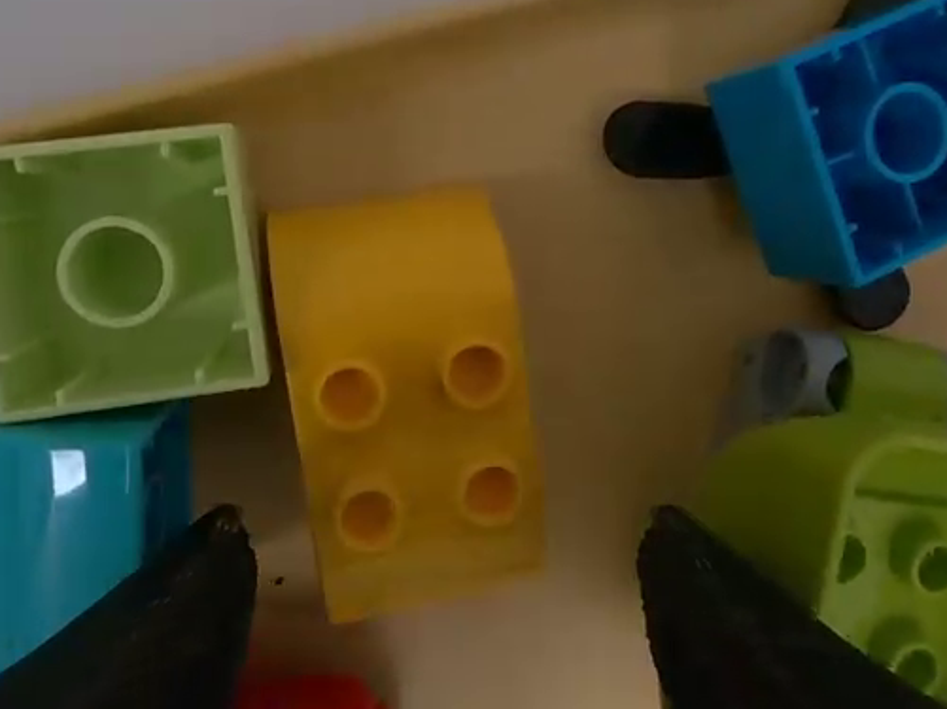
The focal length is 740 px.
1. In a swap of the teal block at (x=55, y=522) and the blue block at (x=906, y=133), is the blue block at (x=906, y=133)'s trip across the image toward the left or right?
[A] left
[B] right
A
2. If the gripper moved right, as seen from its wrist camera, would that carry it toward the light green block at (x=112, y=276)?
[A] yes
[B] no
B
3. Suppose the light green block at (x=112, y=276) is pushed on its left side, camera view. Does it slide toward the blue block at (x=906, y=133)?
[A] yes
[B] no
A
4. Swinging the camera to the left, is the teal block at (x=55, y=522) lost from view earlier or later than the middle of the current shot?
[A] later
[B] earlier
A
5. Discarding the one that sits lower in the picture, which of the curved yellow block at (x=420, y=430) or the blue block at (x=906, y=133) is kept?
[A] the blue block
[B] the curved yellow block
A
